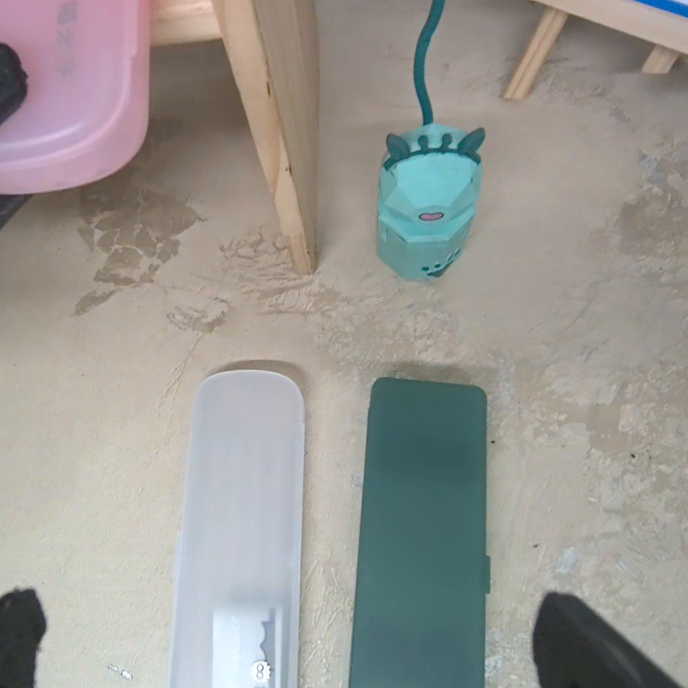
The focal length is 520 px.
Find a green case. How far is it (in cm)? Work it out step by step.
Pixel: (423, 530)
Endpoints: (356, 586), (486, 591)
Apparent size = sqrt((486 - 356)**2 + (591 - 586)**2) = 130 px
Physical size ~ 7.2 cm
Distance = focal length * physical size / apparent size = 520 * 7.2 / 130 = 28.8 cm
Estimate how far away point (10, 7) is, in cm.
17.7
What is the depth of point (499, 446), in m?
0.33
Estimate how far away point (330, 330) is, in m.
0.37
